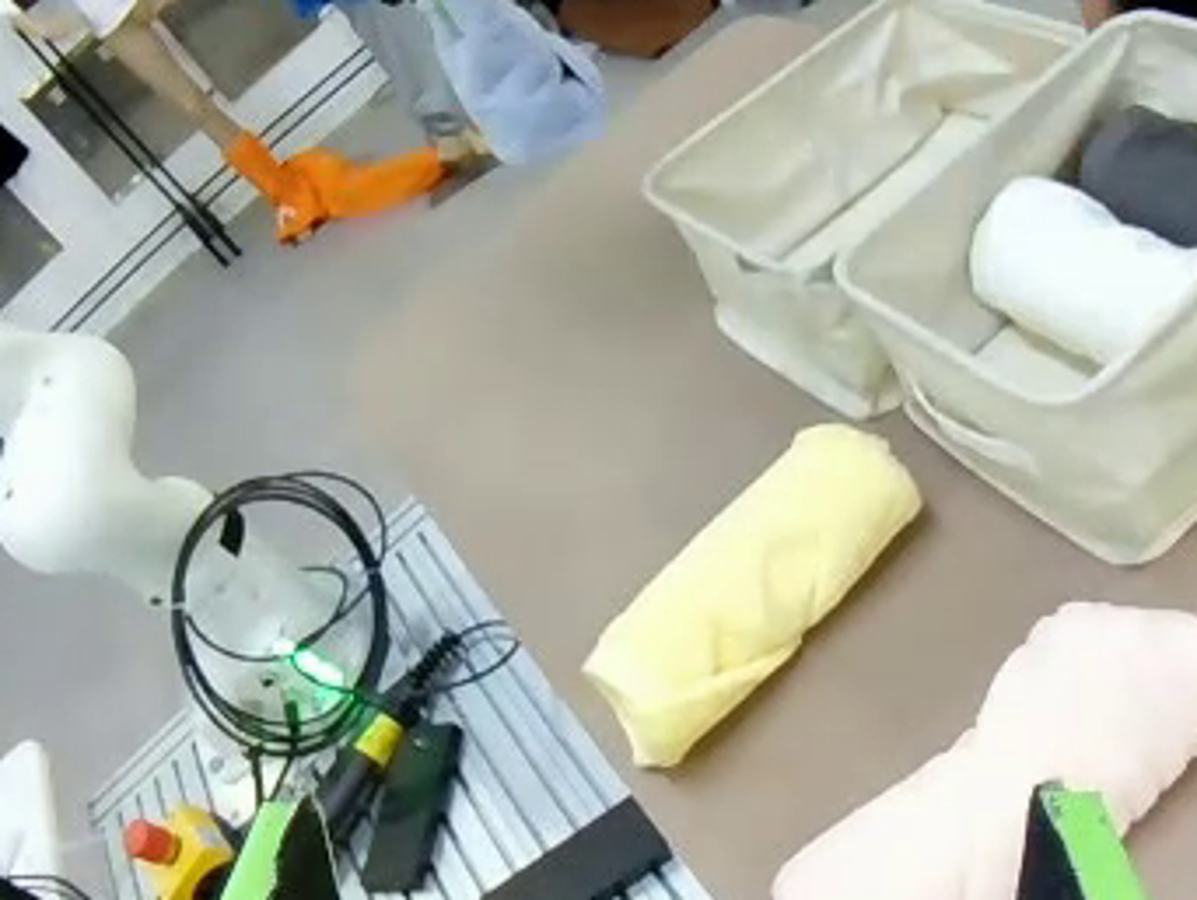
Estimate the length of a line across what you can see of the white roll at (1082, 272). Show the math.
Real size ≈ 8.5 cm
Endpoints: (1050, 341), (1110, 214)
Apparent size = √((1110 - 1050)² + (341 - 214)²) = 140 px
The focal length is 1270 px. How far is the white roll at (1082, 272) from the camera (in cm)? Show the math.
Depth = focal length · real size / apparent size = 1270 · 8.5 / 140 = 77.1 cm
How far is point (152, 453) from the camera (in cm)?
353.0
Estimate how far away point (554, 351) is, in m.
1.076
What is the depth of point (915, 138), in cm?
99.0
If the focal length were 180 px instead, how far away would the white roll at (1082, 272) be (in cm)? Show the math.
Depth = focal length · real size / apparent size = 180 · 8.5 / 140 = 10.9 cm
